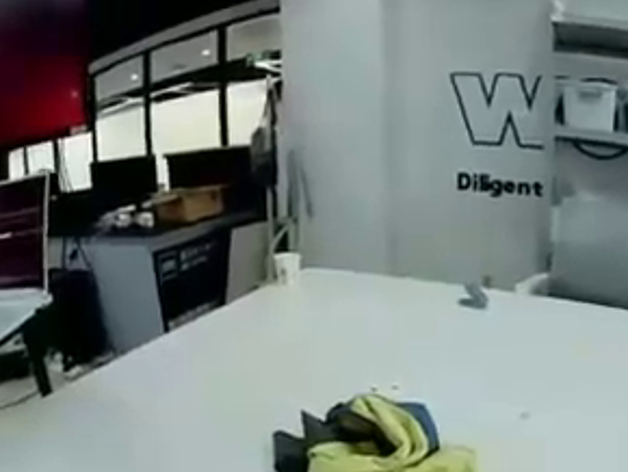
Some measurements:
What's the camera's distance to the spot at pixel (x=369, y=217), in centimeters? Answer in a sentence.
The depth of the spot at pixel (x=369, y=217) is 295.2 cm.
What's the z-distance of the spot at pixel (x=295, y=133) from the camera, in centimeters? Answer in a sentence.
The camera is separated from the spot at pixel (x=295, y=133) by 305.8 cm.
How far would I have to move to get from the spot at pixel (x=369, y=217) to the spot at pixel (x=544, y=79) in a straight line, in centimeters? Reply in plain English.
Straight-line distance, the spot at pixel (x=369, y=217) to the spot at pixel (x=544, y=79): 145.2 cm.
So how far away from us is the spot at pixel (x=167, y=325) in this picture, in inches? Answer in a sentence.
The camera sees the spot at pixel (x=167, y=325) at a depth of 98.2 in.
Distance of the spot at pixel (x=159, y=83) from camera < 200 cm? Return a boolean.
False
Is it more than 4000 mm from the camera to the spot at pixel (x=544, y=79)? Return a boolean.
False
